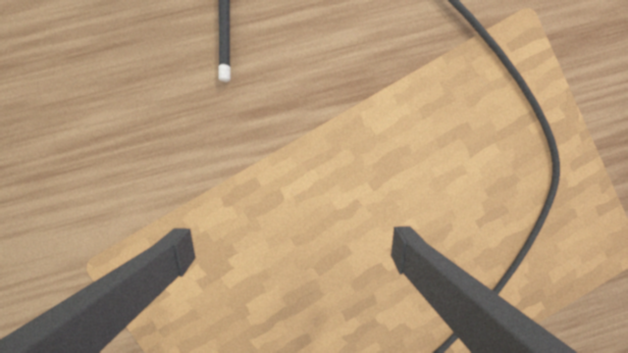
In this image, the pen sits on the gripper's left.
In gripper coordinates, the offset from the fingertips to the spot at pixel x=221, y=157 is 5.7 centimetres left, 3.0 centimetres up and 6.7 centimetres forward.
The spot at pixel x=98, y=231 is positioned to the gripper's left.
